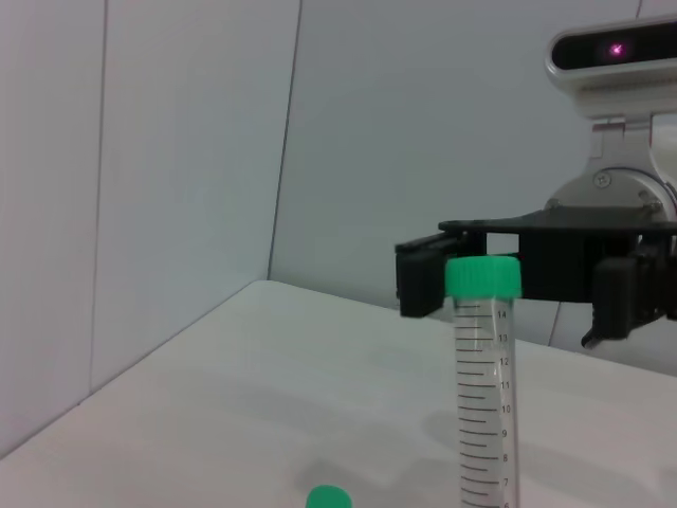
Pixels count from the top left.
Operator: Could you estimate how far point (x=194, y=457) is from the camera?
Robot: 46.7 cm
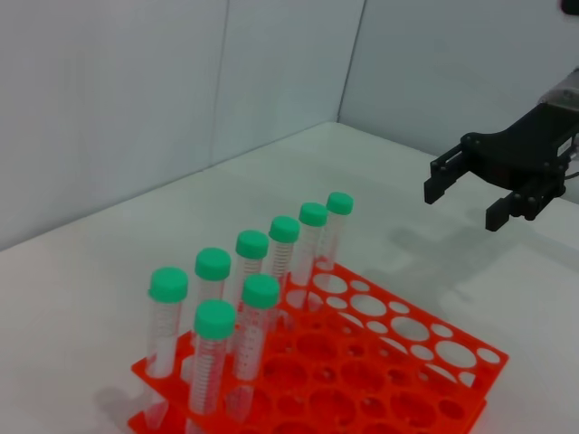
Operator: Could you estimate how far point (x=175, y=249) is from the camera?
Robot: 51.0 cm
